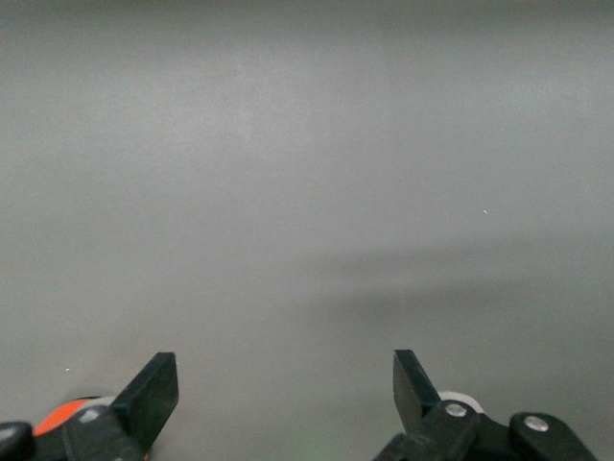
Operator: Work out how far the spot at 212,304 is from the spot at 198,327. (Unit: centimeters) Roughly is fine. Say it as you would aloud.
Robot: five centimetres
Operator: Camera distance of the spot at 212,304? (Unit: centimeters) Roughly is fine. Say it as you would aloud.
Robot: sixty centimetres
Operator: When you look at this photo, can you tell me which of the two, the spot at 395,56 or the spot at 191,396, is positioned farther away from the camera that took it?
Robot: the spot at 191,396
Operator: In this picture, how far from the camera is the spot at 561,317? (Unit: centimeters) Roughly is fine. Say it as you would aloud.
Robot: sixty centimetres
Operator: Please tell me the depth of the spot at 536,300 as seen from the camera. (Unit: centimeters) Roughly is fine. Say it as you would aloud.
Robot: sixty centimetres
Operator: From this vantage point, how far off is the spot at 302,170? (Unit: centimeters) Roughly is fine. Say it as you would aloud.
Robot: fifty-six centimetres
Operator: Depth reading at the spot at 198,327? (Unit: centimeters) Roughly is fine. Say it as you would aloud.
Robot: sixty centimetres
